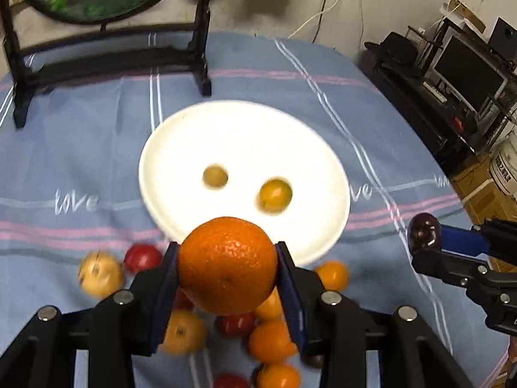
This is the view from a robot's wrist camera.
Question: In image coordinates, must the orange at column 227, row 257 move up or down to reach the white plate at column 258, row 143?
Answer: up

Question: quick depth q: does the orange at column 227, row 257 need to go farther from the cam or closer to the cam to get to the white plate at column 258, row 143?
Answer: farther

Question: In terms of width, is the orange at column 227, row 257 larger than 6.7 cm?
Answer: No.

